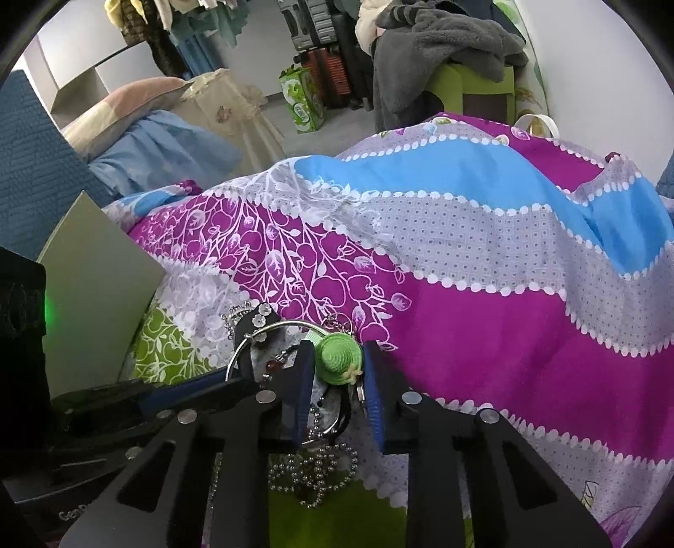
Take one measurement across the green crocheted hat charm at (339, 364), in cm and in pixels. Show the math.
Physical size ≈ 2.5 cm
Opposite edges: (339, 332), (339, 384)
Apparent size = 384 − 332 = 52 px
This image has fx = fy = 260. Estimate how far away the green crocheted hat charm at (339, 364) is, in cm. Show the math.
Distance from the camera = focal length × physical size ÷ apparent size = 260 × 2.5 ÷ 52 = 12.5 cm
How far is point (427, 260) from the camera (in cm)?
14.2
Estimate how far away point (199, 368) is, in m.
0.140
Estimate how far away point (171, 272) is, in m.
0.188
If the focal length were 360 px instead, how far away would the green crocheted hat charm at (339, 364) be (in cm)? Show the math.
Distance from the camera = focal length × physical size ÷ apparent size = 360 × 2.5 ÷ 52 = 17.3 cm
